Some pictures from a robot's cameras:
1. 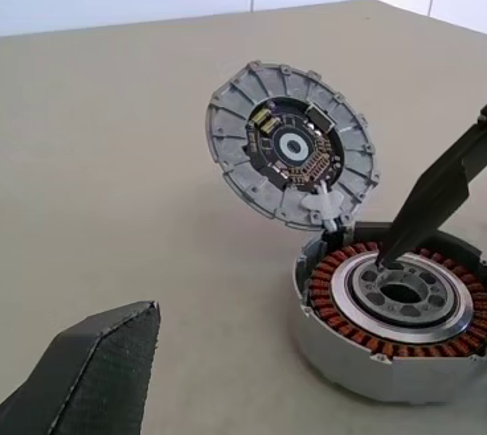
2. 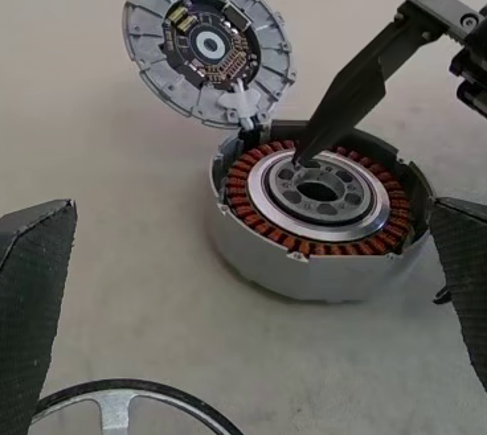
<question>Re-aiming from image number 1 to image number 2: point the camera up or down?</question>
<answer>down</answer>
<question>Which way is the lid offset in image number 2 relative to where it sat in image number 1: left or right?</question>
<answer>left</answer>
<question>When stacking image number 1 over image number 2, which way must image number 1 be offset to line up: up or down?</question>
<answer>up</answer>
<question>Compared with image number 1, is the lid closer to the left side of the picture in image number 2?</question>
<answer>yes</answer>
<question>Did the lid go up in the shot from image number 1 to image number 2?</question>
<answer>yes</answer>
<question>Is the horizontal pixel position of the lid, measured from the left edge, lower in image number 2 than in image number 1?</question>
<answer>yes</answer>
